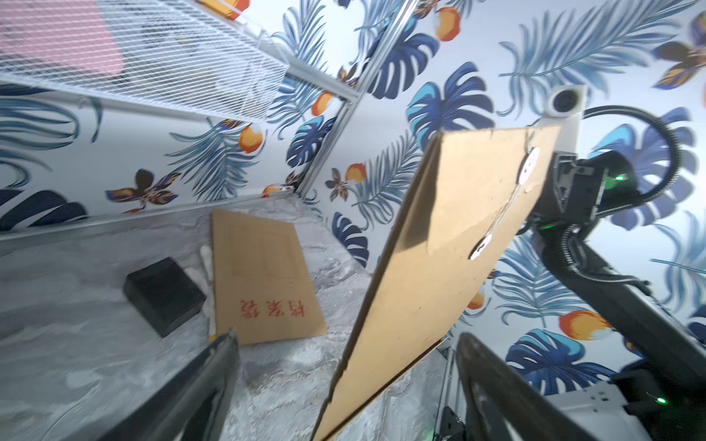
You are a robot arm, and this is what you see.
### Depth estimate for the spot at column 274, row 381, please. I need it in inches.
17.1

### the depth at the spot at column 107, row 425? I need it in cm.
29.8

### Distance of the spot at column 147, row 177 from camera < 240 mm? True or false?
false

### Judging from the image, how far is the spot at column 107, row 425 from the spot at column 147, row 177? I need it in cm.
37.2

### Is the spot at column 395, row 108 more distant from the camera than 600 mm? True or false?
true

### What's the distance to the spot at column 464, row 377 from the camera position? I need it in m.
0.091

